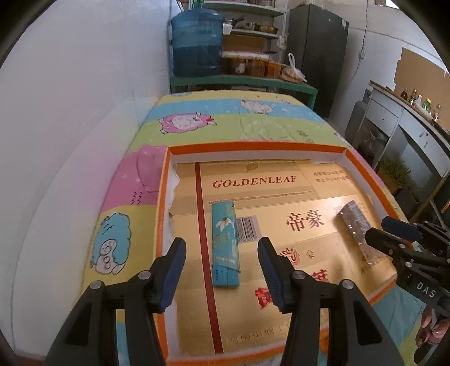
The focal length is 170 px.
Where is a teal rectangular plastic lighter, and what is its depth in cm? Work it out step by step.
Location: (225, 253)
Edge pixels: (212, 244), (237, 243)
Size in pixels = sqrt((237 - 212)^2 + (244 - 243)^2) = 25 px
Actual size: about 2.2 cm
Depth = focal length * actual size / size in pixels = 170 * 2.2 / 25 = 15.0 cm
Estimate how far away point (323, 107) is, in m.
1.665
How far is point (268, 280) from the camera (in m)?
0.090
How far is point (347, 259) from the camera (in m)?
0.143
